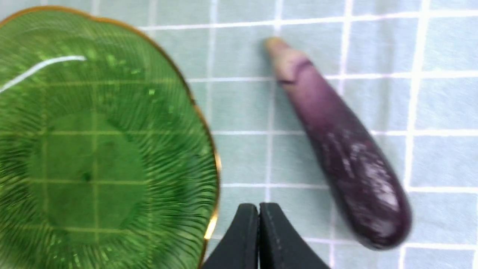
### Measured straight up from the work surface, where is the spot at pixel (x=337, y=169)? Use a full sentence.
Relative to the work surface, the height of the spot at pixel (x=337, y=169) is 1.0 inches.

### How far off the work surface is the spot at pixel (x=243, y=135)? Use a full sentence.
Measured up from the work surface, the spot at pixel (x=243, y=135) is at 0.0 inches.

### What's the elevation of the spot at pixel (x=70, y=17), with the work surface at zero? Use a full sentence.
The spot at pixel (x=70, y=17) is 1.6 inches above the work surface.

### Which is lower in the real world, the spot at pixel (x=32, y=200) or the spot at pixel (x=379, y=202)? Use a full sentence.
The one that's lower is the spot at pixel (x=32, y=200).

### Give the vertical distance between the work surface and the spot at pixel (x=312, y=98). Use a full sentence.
Relative to the work surface, the height of the spot at pixel (x=312, y=98) is 0.7 inches.

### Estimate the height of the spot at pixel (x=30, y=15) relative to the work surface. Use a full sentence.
The spot at pixel (x=30, y=15) is 1.6 inches above the work surface.

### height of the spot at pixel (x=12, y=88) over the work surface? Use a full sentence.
Measured up from the work surface, the spot at pixel (x=12, y=88) is at 0.8 inches.

